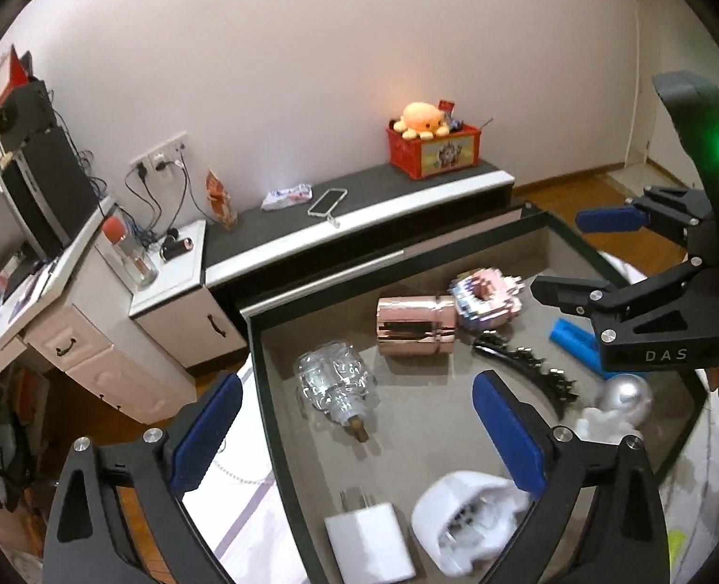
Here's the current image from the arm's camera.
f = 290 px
The spot at pixel (x=300, y=372) or the spot at pixel (x=171, y=100): which one is nearer the camera?

The spot at pixel (x=300, y=372)

Based on this photo, what's the distance between the spot at pixel (x=232, y=92) and the spot at pixel (x=300, y=372)?

38.8in

So how far away from us is the spot at pixel (x=376, y=244) in this picture?

37.4in

depth check: the spot at pixel (x=374, y=97) beyond the spot at pixel (x=232, y=92)?

Yes

How far away does the spot at pixel (x=311, y=235) sit from the point where this was shot?

34.3in

